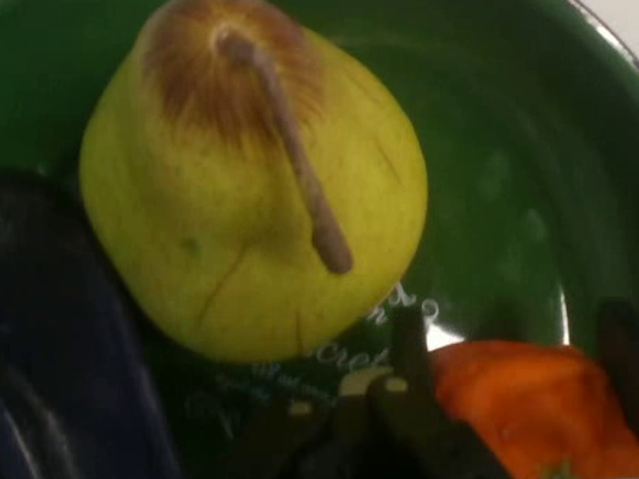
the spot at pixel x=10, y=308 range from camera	7.2 in.
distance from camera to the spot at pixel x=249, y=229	6.2 in.
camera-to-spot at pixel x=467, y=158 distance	9.2 in.
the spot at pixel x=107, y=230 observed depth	7.2 in.
